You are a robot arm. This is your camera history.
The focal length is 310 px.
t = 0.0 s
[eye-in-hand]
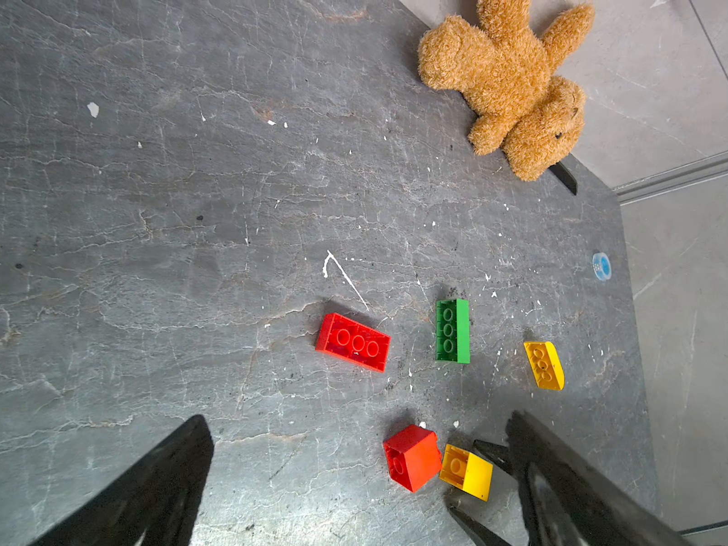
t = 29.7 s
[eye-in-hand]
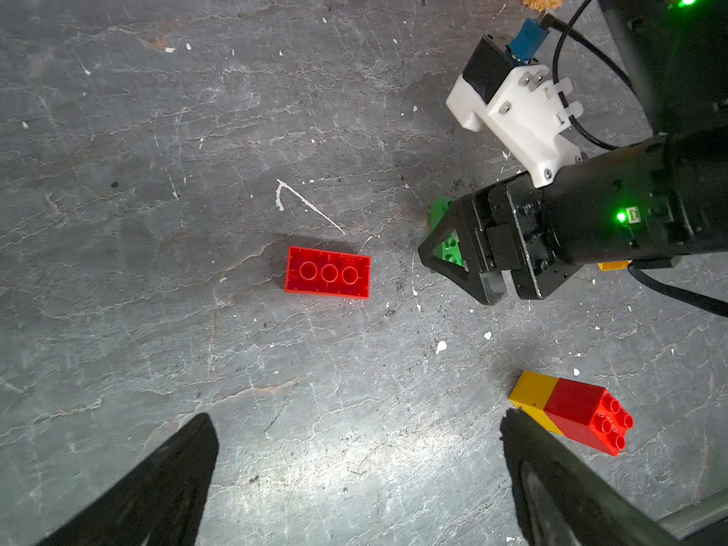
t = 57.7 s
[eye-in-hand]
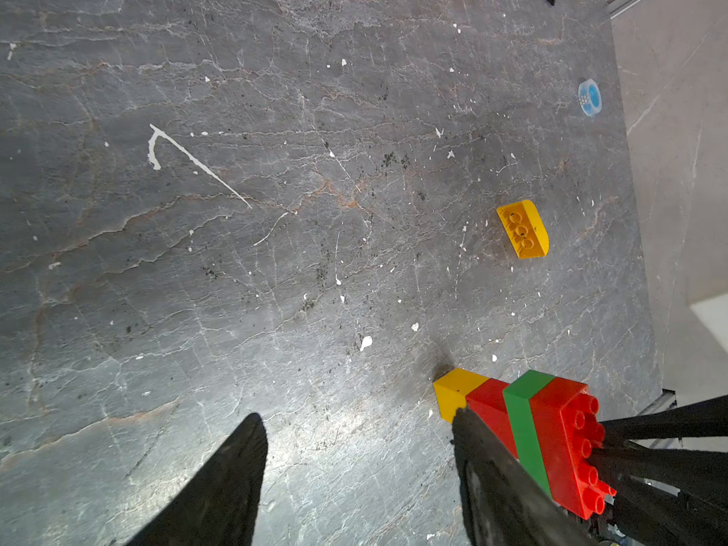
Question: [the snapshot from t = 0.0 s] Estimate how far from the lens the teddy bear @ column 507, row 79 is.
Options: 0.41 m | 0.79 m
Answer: 0.41 m

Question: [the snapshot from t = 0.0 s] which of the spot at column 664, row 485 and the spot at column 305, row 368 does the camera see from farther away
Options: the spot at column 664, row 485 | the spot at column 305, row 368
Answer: the spot at column 664, row 485

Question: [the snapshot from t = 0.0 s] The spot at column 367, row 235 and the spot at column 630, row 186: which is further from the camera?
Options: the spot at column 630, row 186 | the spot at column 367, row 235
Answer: the spot at column 630, row 186

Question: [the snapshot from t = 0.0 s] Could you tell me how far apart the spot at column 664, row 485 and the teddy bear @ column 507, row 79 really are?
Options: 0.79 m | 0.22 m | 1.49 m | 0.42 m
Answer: 0.79 m

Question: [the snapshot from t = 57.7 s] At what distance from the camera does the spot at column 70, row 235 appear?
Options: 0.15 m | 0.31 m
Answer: 0.15 m

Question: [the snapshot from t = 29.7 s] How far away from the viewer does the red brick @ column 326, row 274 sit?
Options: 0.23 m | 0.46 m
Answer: 0.23 m

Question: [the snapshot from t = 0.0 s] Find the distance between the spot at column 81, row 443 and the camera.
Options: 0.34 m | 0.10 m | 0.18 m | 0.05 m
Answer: 0.18 m

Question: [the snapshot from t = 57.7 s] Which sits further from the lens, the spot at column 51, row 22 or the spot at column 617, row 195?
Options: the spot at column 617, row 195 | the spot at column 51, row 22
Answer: the spot at column 617, row 195

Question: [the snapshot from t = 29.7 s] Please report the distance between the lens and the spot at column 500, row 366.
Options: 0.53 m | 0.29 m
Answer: 0.29 m

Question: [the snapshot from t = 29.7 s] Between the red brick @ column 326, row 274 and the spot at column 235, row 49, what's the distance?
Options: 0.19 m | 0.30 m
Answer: 0.19 m

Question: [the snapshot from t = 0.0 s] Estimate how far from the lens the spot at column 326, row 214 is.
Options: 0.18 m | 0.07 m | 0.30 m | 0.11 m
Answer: 0.30 m

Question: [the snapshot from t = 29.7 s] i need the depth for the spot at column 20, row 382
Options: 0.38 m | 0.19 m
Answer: 0.19 m

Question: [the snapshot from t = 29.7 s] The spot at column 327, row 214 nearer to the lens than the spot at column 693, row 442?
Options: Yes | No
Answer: Yes

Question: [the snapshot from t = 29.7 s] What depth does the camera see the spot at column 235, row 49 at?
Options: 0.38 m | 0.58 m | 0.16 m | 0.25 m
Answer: 0.25 m

